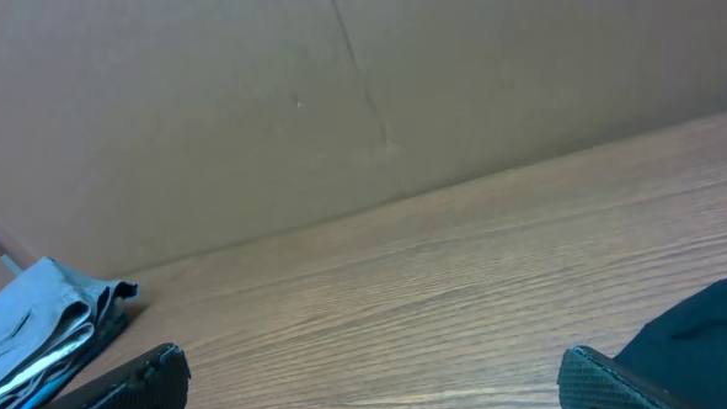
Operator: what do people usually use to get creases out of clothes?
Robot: an iron or a steamer
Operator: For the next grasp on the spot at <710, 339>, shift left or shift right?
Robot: right
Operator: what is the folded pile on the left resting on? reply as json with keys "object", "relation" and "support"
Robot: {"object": "folded cloth pile", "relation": "on", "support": "wood-grain surface"}
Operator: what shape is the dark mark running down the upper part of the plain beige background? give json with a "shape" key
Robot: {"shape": "thin, slightly bent line"}
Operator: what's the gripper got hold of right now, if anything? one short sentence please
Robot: it doesn't seem to be holding anything, its two fingers are apart with nothing between them.
